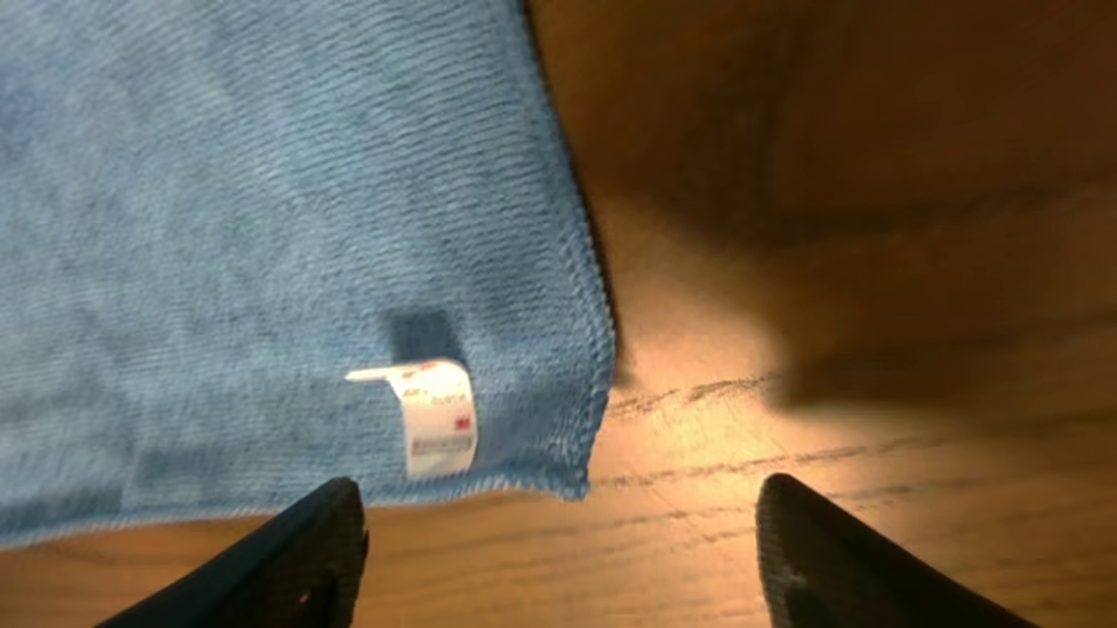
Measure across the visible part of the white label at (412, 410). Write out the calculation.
Real size ≈ 2.8 cm
Opposite edges: (406, 365), (422, 477)
Size in pixels = √((422 - 406)² + (477 - 365)²) = 113 px
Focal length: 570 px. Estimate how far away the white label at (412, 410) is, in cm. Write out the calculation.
Depth = focal length · real size / size in pixels = 570 · 2.8 / 113 = 14.1 cm
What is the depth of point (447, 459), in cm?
13.3
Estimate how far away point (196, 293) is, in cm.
15.5
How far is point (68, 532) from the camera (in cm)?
21.4
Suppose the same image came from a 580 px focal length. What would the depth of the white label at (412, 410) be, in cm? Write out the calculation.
Depth = focal length · real size / size in pixels = 580 · 2.8 / 113 = 14.4 cm
